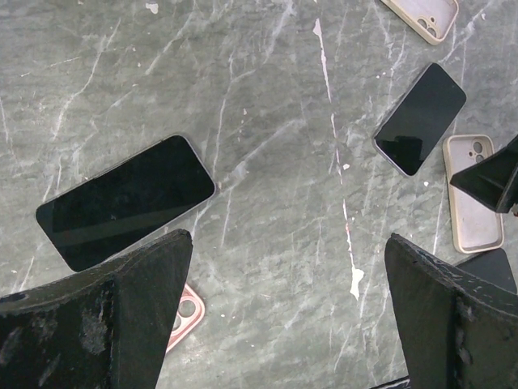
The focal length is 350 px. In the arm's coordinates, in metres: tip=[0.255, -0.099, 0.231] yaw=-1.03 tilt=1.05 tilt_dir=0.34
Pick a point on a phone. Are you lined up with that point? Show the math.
Phone: pixel (93, 220)
Where the gripper would land, going straight down: (222, 240)
Offset right in the picture ≈ -0.116 m
Offset up in the picture ≈ 0.015 m
Picture right, in the arm's axes = (cos(yaw), sin(yaw)) = (cos(-1.03), sin(-1.03)) = (0.515, -0.857)
Picture up, in the arm's axes = (-sin(yaw), cos(yaw)) = (0.857, 0.515)
Move = offset right · picture right + offset up · picture up = -0.116 · (0.515, -0.857) + 0.015 · (0.857, 0.515) = (-0.047, 0.107) m
Goal = tip + move = (0.255, -0.099) + (-0.047, 0.107) = (0.208, 0.008) m
Distance to move = √((-0.047)² + 0.107²) = 0.117 m
Lined up (within 0.02 m)? 0.117 ≥ 0.02, so no
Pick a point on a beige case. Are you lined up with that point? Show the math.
Beige case: pixel (467, 149)
Where the gripper would land, going straight down: (222, 240)
Offset right in the picture ≈ 0.315 m
Offset up in the picture ≈ 0.123 m
Picture right, in the arm's axes = (cos(yaw), sin(yaw)) = (cos(-1.03), sin(-1.03)) = (0.515, -0.857)
Picture up, in the arm's axes = (-sin(yaw), cos(yaw)) = (0.857, 0.515)
Move = offset right · picture right + offset up · picture up = 0.315 · (0.515, -0.857) + 0.123 · (0.857, 0.515) = (0.268, -0.207) m
Goal = tip + move = (0.255, -0.099) + (0.268, -0.207) = (0.523, -0.306) m
Distance to move = √(0.268² + (-0.207)²) = 0.339 m
Lined up (within 0.02 m)? 0.339 ≥ 0.02, so no
